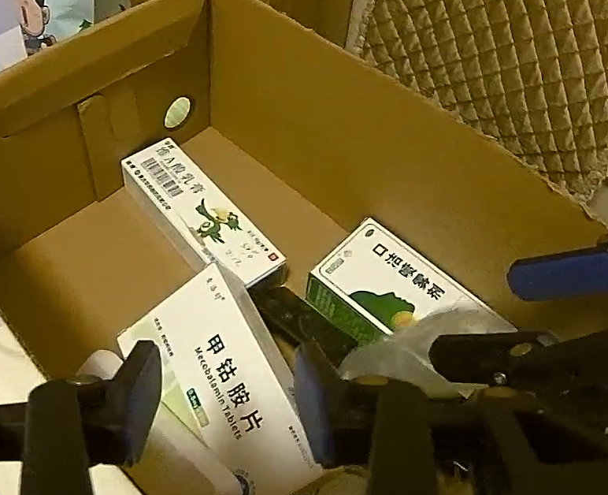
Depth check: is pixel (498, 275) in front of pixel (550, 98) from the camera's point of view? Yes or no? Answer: Yes
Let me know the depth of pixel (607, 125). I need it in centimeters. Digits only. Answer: 61.3
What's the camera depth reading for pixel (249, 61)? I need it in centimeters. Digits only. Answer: 35.2
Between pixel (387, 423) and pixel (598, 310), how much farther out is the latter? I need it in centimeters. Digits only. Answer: 17.4
